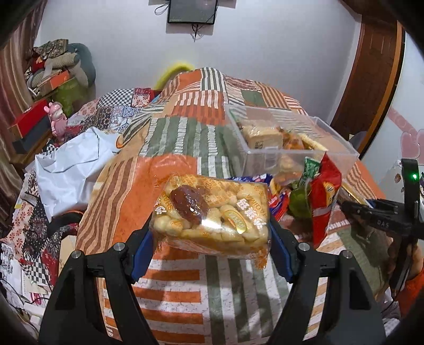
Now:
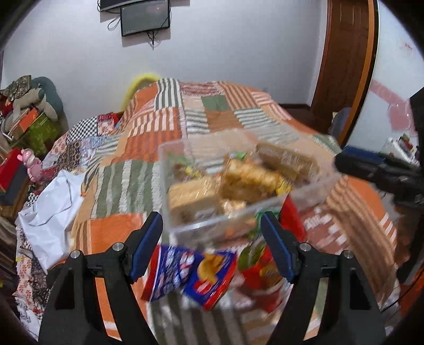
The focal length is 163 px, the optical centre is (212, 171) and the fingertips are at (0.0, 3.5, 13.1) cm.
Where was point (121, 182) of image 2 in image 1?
[178, 130]
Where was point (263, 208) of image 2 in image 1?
[309, 157]
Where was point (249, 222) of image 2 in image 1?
[295, 173]
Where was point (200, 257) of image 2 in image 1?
[271, 175]
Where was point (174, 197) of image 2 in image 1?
[251, 131]
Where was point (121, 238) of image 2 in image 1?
[176, 173]
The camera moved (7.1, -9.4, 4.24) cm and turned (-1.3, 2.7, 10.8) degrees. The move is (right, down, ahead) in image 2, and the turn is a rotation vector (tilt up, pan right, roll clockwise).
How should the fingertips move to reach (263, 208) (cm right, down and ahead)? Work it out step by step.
Same point in image 1: (309, 157)
Lens distortion: too large to triangulate
Estimated depth ≈ 16.9 cm
Right of the camera ≈ 5.5 cm
Down from the camera ≈ 4.0 cm
From the fingertips = (right, down, depth) - fingertips = (5.5, 4.0, 16.9) - (0.0, 3.5, 13.1) = (5.5, 0.5, 3.8) cm
If I closed now, would that point be between the fingertips? no
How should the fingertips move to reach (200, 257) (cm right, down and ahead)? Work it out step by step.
Same point in image 1: (271, 175)
Lens distortion: too large to triangulate
Estimated depth ≈ 14.1 cm
Right of the camera ≈ -1.2 cm
Down from the camera ≈ 8.2 cm
From the fingertips = (right, down, depth) - fingertips = (-1.2, 8.2, 14.1) - (0.0, 3.5, 13.1) = (-1.2, 4.7, 1.0) cm
If I closed now, would that point be between the fingertips? no
